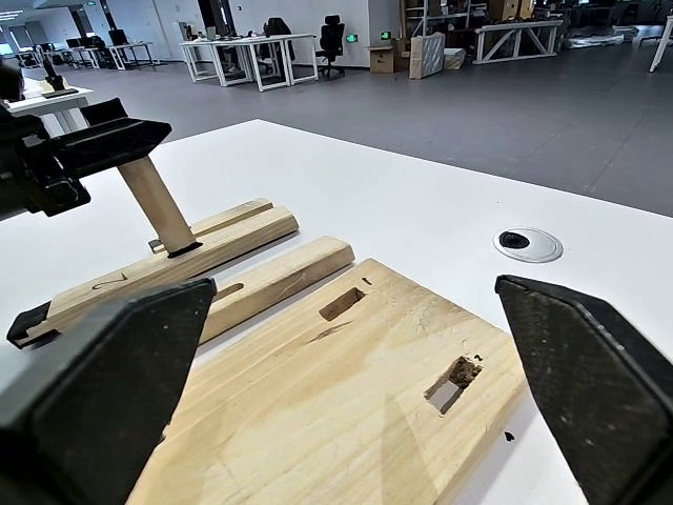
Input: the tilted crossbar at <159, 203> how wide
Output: 2.5 cm
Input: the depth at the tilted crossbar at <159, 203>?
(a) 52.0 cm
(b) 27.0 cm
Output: (b)
